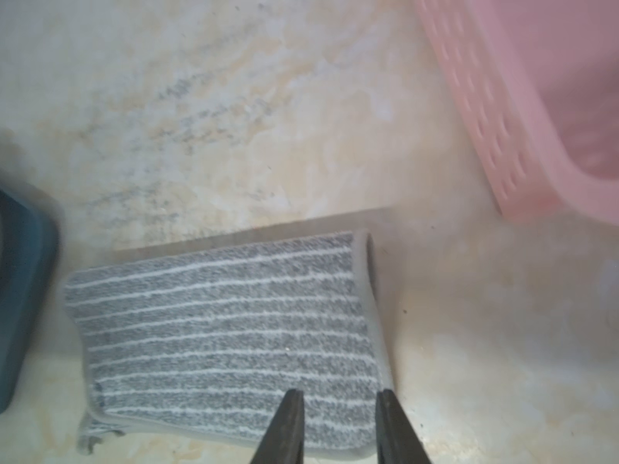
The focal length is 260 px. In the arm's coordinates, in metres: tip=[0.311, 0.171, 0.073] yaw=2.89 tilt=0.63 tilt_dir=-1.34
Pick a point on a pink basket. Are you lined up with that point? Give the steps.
Pink basket: pixel (585, 84)
Where the gripper would land if lowered vertically: (380, 344)
Offset right in the image ≈ 0.101 m
Offset up in the image ≈ 0.124 m
Image right, in the arm's axes = (cos(yaw), sin(yaw)) = (cos(2.89), sin(2.89)) = (-0.969, 0.249)
Image up, in the arm's axes = (-sin(yaw), cos(yaw)) = (-0.249, -0.969)
Move = offset right * image right + offset up * image up = 0.101 * (-0.969, 0.249) + 0.124 * (-0.249, -0.969) = (-0.129, -0.095) m
Goal = tip + move = (0.311, 0.171) + (-0.129, -0.095) = (0.182, 0.076) m
Distance to move = sqrt((-0.129)^2 + (-0.095)^2) = 0.160 m
Lined up (within 0.02 m)? 0.160 >= 0.02, so no
